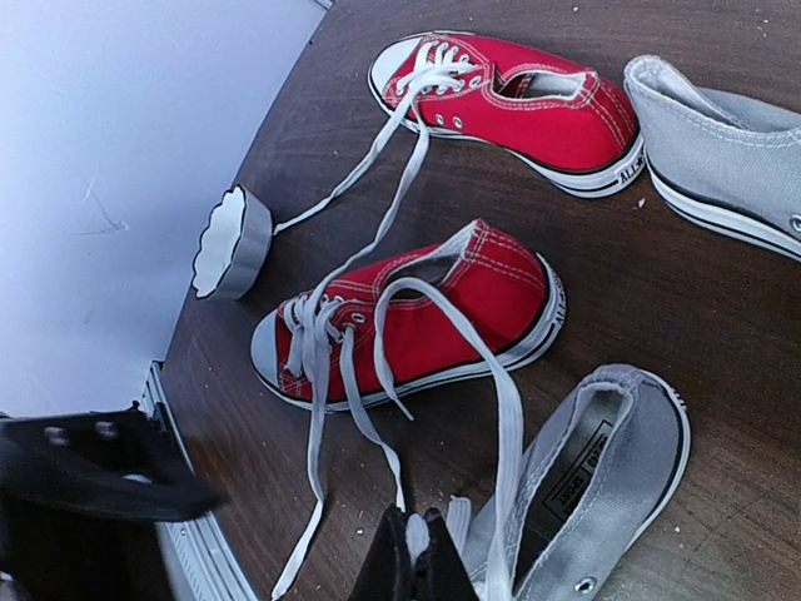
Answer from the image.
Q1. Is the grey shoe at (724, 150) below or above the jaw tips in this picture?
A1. Above

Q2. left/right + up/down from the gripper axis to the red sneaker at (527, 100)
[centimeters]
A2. Right by 5.5 centimeters, then up by 10.0 centimeters

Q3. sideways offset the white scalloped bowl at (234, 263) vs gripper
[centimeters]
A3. Left by 17.8 centimeters

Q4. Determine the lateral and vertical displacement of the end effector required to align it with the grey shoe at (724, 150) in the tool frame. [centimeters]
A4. Right by 11.5 centimeters, then up by 8.8 centimeters

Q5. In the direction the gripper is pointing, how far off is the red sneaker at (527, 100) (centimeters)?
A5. 14.2 centimeters

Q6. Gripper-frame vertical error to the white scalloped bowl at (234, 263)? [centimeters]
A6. Down by 4.5 centimeters

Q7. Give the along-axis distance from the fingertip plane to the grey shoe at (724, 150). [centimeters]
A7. 6.9 centimeters

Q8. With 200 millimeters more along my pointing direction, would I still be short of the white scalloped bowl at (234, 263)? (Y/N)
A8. Y

